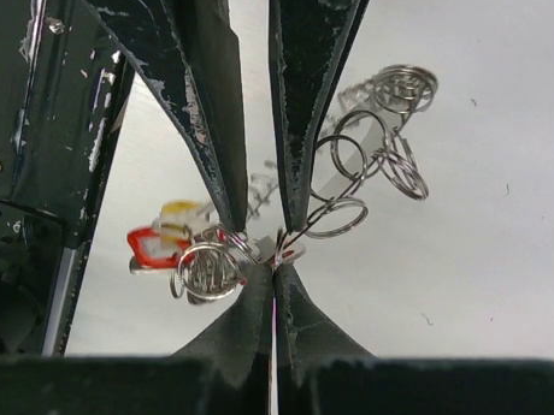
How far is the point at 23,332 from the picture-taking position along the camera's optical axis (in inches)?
15.76

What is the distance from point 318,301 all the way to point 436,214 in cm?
12.9

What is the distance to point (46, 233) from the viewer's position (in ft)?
1.33

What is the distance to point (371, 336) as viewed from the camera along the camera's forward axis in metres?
0.44

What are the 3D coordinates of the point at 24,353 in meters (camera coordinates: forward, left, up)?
(0.454, 0.246, -0.142)

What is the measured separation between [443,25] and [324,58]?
0.923 feet

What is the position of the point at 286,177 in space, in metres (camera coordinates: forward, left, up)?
(0.123, -0.002, 0.008)

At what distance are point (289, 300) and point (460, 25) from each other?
301mm

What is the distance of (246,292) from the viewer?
0.11m

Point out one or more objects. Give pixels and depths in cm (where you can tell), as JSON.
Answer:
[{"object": "keyring", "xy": [372, 156]}, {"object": "red-tagged key", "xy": [153, 248]}, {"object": "yellow tag", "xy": [181, 208], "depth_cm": 39.6}]

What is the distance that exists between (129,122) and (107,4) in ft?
0.98

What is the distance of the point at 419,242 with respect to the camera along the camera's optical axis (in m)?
0.40

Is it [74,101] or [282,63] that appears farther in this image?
[74,101]

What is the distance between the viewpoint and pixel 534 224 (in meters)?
0.39

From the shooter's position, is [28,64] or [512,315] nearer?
[28,64]

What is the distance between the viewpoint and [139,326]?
0.45 m

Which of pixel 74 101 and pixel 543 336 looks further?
pixel 543 336

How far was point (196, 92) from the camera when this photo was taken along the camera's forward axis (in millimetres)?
104
